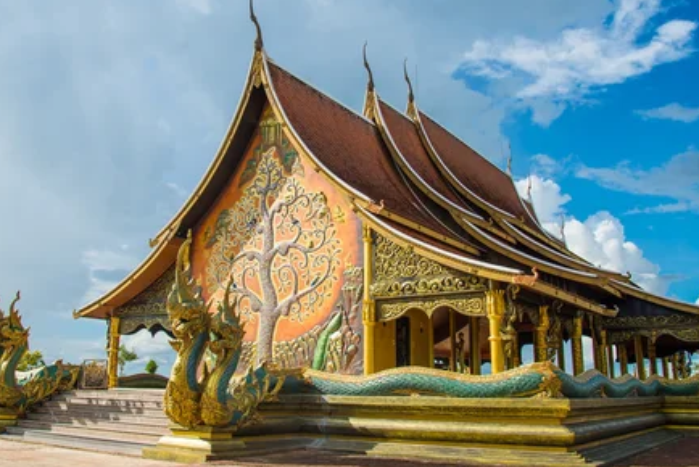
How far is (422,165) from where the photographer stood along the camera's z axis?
15.6 meters

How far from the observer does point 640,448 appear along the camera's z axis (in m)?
9.59

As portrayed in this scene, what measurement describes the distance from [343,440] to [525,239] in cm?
740

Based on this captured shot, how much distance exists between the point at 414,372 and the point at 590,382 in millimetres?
2161

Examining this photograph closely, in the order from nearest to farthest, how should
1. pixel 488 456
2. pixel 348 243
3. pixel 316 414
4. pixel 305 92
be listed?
1. pixel 488 456
2. pixel 316 414
3. pixel 348 243
4. pixel 305 92

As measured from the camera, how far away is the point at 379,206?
10852mm

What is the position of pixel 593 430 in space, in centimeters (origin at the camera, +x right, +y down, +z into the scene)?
(266, 215, 821)

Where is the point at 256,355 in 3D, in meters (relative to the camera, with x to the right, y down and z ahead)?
(-1.47, 1.93, 11.67)

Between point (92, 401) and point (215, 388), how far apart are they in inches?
158

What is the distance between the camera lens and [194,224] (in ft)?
43.1

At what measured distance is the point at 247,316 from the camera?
1200 cm

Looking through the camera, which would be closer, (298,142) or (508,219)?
(298,142)

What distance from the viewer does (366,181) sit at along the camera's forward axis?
41.5 ft

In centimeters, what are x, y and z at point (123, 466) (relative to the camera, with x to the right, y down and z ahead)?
(-217, 223, 706)

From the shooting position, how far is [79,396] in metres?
11.4

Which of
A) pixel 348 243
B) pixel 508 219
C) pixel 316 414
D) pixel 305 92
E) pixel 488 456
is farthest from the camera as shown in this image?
pixel 508 219

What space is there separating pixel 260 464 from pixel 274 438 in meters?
1.56

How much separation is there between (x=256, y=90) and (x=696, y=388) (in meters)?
9.19

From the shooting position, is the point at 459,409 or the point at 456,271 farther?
the point at 456,271

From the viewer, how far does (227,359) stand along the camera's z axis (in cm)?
815

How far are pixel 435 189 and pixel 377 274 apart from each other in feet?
14.0

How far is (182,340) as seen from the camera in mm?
8074
